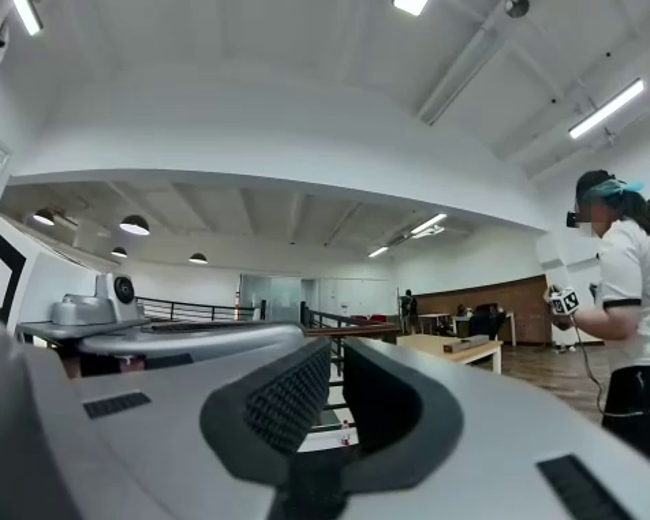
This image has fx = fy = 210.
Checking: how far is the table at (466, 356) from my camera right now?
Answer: 1.34m
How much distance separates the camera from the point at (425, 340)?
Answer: 2.07m
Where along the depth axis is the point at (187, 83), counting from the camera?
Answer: 1.57m
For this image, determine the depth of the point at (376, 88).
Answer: 1.99m
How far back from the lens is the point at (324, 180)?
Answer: 1.69m
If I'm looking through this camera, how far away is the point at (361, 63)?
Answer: 1.70m
